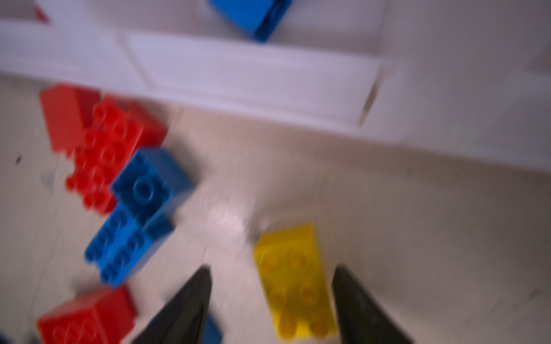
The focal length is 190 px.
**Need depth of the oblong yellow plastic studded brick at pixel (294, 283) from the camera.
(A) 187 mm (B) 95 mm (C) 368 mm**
B

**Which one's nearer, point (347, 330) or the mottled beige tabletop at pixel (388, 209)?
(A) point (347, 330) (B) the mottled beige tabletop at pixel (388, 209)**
A

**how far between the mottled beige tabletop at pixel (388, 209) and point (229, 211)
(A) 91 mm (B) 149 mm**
A

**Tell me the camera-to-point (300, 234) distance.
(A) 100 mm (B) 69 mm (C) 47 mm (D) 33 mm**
A

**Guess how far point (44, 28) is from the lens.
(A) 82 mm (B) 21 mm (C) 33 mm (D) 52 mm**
A

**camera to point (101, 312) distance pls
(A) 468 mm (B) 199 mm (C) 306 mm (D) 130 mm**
D

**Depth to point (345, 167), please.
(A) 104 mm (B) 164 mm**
A

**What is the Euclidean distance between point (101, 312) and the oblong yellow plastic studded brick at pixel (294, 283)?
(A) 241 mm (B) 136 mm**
B

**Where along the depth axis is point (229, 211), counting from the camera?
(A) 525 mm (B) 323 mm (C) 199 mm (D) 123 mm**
D

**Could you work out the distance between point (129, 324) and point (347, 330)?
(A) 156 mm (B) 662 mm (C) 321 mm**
A

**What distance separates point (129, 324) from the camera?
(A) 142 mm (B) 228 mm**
A

